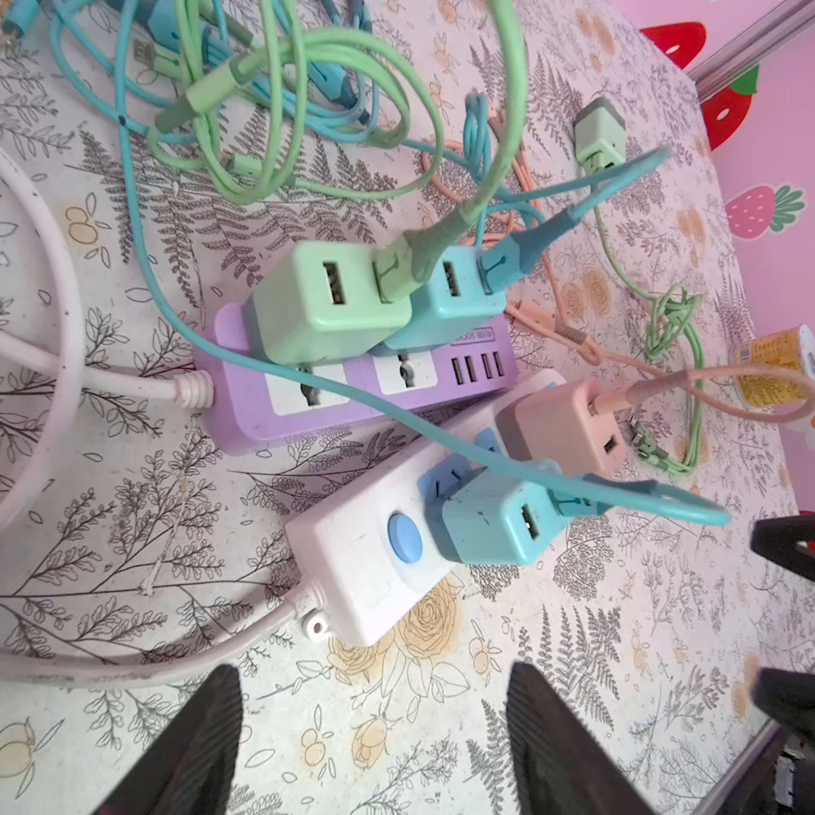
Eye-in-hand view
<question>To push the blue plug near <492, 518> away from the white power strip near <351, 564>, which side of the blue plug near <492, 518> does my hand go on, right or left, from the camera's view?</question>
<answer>Left.</answer>
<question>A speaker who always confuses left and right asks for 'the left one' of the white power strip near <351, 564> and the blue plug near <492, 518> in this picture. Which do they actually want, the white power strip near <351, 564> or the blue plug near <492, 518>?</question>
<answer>The blue plug.</answer>
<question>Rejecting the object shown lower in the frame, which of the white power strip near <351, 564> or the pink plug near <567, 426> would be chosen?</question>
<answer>The pink plug.</answer>
